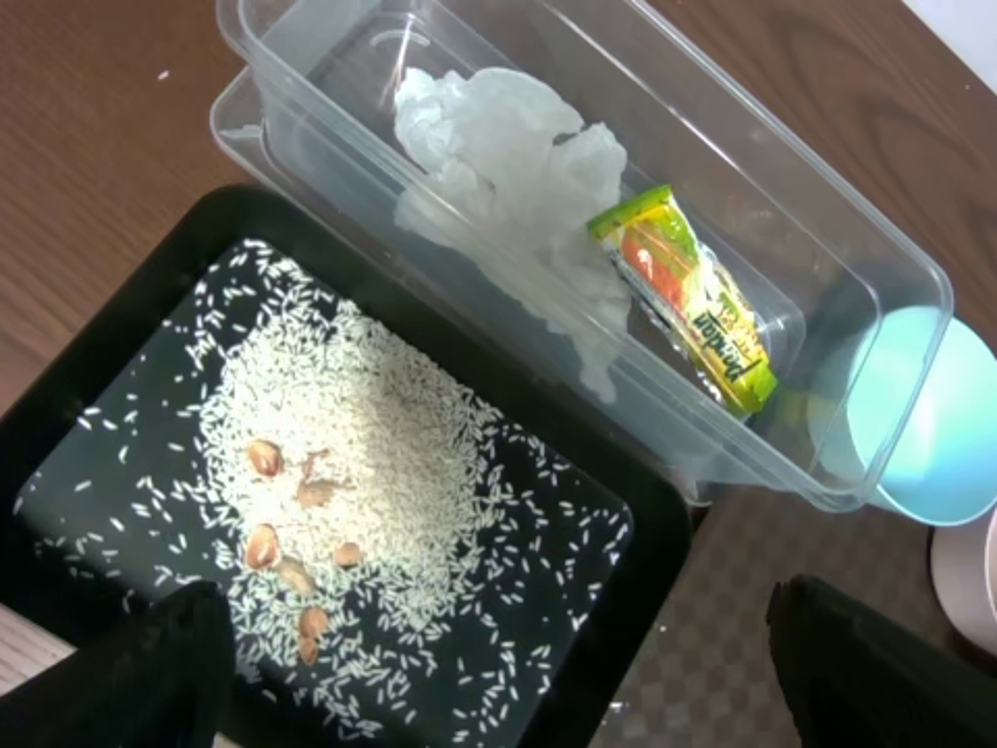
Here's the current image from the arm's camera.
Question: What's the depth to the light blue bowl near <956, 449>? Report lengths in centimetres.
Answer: Looks like 39.7 cm.

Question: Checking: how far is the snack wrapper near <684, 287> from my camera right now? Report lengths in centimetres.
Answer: Around 36.2 cm.

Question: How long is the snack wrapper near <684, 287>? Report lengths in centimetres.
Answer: It comes to about 13.4 cm.

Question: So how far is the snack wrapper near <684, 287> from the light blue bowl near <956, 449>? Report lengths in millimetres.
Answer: Looks like 198 mm.

